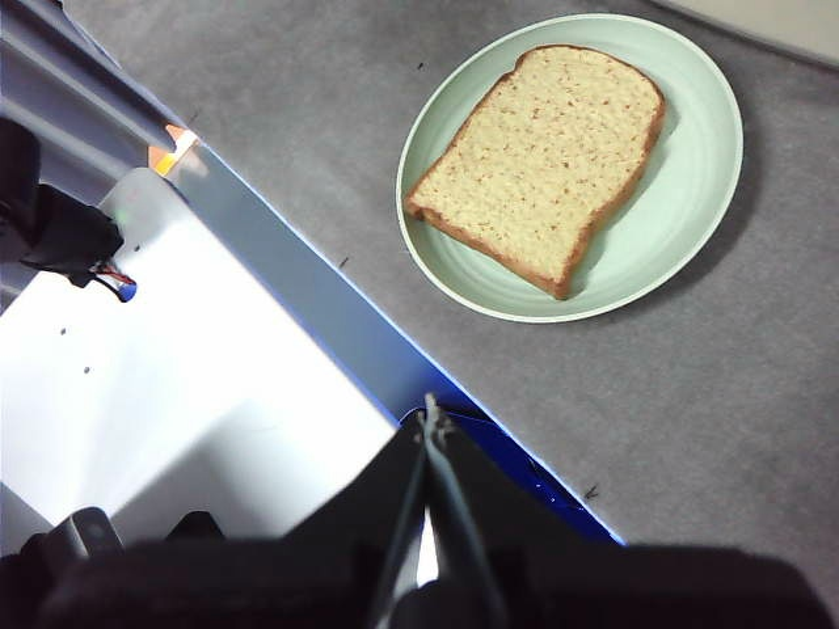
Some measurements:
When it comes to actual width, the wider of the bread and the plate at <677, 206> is the plate.
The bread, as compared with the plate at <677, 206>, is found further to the left in the image.
